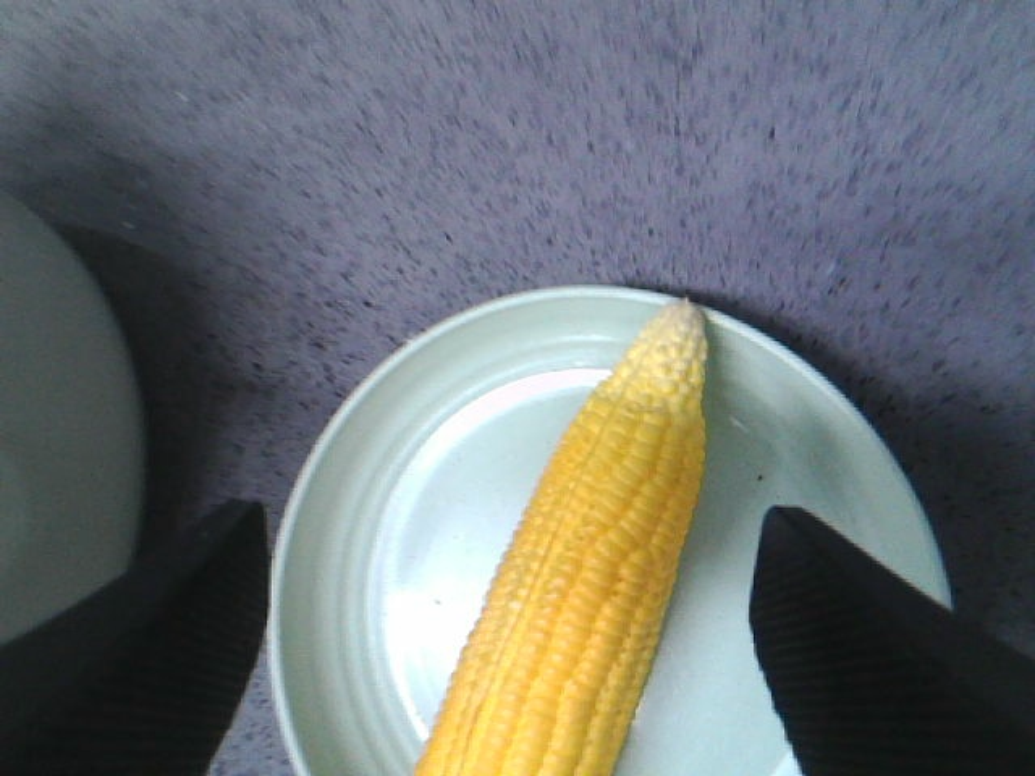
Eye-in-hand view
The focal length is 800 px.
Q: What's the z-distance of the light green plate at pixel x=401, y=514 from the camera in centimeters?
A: 27.0 centimeters
